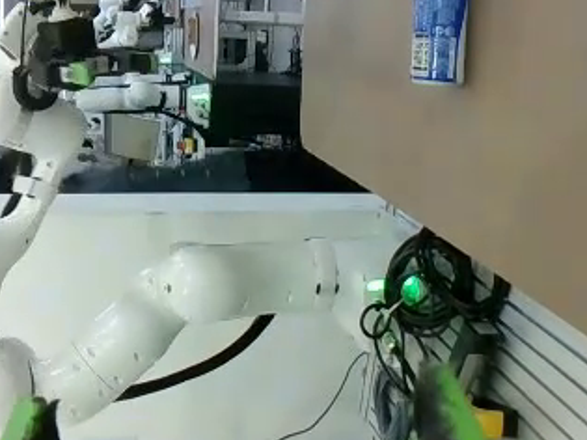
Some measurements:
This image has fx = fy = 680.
Can you see whether the can seen at x=440, y=12 or pixel x=349, y=403 is farther from the camera? Pixel x=349, y=403 is the more distant one.
Can you see whether pixel x=241, y=45 or pixel x=518, y=28 is farther from the camera? Pixel x=241, y=45 is the more distant one.
Can you see whether pixel x=485, y=174 or pixel x=379, y=265 is farther from the camera? Pixel x=379, y=265 is the more distant one.
Can you see whether pixel x=509, y=96 or pixel x=381, y=403 is farther from the camera? Pixel x=381, y=403 is the more distant one.
Please estimate how far pixel x=509, y=96 lies from the can seen at x=440, y=12. Around 10.6 cm.
Measure pixel x=349, y=403 to pixel x=518, y=28, straight line. Approximately 180.7 cm.
